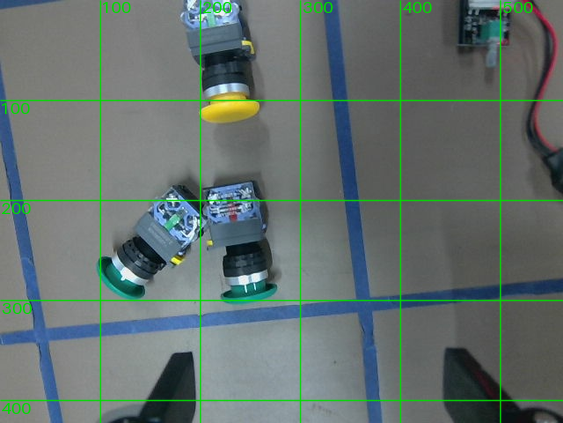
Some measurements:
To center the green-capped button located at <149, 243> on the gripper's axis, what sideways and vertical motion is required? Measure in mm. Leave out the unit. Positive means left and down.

[+100, -26]

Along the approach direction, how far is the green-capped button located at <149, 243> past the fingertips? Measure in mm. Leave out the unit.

106

